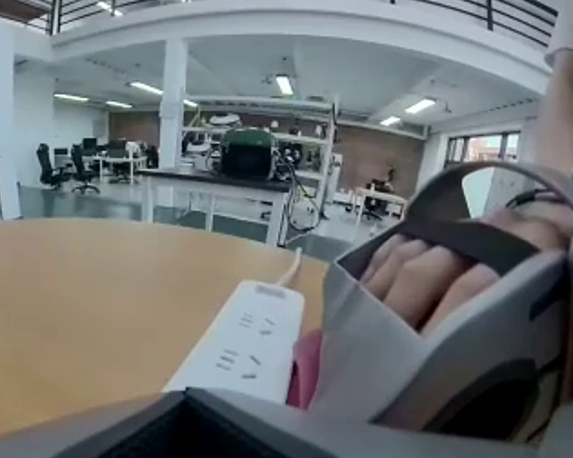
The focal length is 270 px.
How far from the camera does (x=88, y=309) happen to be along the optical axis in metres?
0.18

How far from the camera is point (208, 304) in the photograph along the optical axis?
0.24 metres

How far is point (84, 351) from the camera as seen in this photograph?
139 mm

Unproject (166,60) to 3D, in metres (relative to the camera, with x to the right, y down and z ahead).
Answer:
(-1.559, -2.533, 3.457)

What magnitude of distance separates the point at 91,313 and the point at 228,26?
4.21 meters

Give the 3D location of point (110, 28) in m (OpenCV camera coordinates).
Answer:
(-2.453, -3.332, 3.239)

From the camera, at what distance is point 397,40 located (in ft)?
10.68

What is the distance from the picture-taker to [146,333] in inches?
6.99

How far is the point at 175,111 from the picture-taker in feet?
11.81

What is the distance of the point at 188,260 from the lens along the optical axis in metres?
0.33

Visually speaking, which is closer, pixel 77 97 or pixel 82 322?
pixel 82 322

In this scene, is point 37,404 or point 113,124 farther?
point 113,124

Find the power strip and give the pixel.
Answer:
(241, 346)

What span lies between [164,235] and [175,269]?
0.12 meters

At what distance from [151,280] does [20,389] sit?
0.558 ft

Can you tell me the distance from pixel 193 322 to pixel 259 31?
4.07 m

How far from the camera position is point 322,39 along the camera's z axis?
336.2cm

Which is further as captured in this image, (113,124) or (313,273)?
(113,124)
